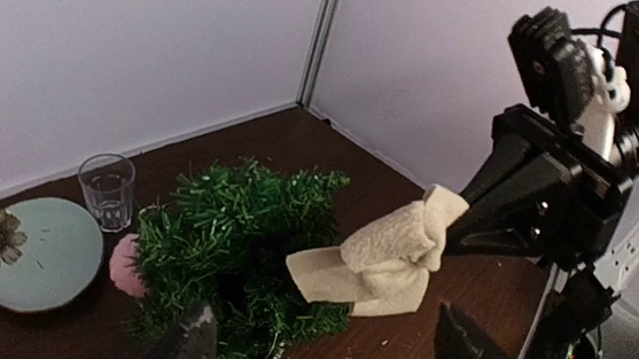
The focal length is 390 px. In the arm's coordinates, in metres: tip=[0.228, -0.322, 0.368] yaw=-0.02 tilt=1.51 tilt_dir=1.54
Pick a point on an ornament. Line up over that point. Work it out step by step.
Ornament: at (209, 239)
Going straight down, the gripper lands: below the image
Gap right in the image ≈ -0.054 m
Gap up in the image ≈ 0.125 m
Image right, in the arm's axes = (cos(yaw), sin(yaw)) = (cos(-0.02), sin(-0.02)) = (1.000, -0.020)
Image up, in the arm's axes = (-sin(yaw), cos(yaw)) = (0.020, 1.000)
Move = gap right * image right + gap up * image up = -0.054 * (1.000, -0.020) + 0.125 * (0.020, 1.000) = (-0.051, 0.126) m
Target = tip + move = (0.228, -0.322) + (-0.051, 0.126) = (0.177, -0.196) m
Length of the move = sqrt((-0.051)^2 + 0.126^2) = 0.136 m
Already lined up (within 0.02 m)? 0.136 >= 0.02, so no
